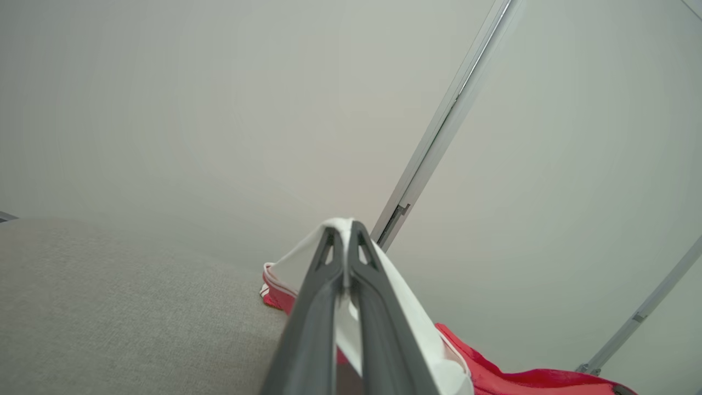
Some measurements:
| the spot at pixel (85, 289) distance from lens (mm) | 254 |
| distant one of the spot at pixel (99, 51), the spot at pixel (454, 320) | spot at pixel (454, 320) |
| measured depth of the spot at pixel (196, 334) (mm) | 262 |
